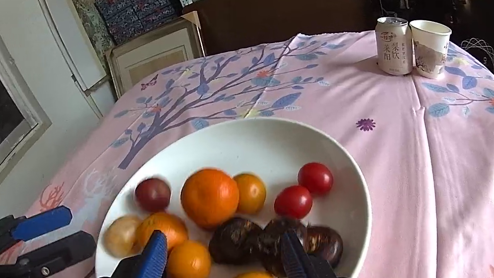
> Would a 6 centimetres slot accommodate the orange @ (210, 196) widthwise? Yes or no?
yes
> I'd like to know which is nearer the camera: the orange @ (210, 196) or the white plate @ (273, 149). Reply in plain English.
In this photo, of the orange @ (210, 196) and the white plate @ (273, 149), the one closer to the camera is the orange.
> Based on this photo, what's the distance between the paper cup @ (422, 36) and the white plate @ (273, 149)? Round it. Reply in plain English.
distance from the paper cup @ (422, 36) to the white plate @ (273, 149) is roughly 30 centimetres
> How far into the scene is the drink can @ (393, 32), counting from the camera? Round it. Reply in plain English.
In camera coordinates, the drink can @ (393, 32) has a depth of 29 centimetres.
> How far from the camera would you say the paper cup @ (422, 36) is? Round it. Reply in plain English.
The z-distance from the camera to the paper cup @ (422, 36) is 26 centimetres.
